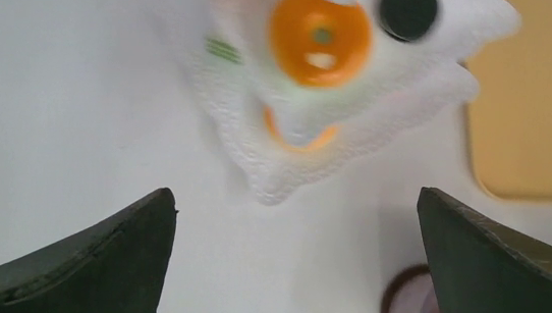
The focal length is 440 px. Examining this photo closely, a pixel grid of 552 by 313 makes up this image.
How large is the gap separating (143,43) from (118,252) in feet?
1.19

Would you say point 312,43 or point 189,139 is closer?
point 312,43

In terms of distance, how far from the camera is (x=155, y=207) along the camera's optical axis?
0.432ft

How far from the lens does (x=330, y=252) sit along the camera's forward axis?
0.40 m

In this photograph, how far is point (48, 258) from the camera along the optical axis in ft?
0.30

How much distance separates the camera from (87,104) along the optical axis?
1.363 ft

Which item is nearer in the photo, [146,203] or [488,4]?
[146,203]

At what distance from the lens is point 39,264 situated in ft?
0.29

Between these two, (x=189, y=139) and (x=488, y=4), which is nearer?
(x=488, y=4)

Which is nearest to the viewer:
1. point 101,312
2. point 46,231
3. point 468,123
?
point 101,312

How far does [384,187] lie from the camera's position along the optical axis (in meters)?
0.42

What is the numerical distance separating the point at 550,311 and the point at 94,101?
415mm

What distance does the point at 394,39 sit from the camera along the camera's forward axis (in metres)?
0.30

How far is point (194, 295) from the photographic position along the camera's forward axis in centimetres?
38.8

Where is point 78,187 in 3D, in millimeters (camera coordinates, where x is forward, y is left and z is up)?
(401, 175, -27)

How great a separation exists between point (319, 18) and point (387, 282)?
9.87 inches

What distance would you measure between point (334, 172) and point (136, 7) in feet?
0.83

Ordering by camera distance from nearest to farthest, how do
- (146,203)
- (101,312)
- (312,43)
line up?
(101,312) < (146,203) < (312,43)

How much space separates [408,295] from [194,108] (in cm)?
25.5

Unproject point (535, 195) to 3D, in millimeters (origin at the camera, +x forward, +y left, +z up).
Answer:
(420, -258, -39)

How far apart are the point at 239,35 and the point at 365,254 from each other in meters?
0.23

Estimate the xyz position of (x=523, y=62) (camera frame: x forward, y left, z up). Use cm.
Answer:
(44.8, -26.5, 10.0)

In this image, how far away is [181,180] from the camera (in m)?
0.41
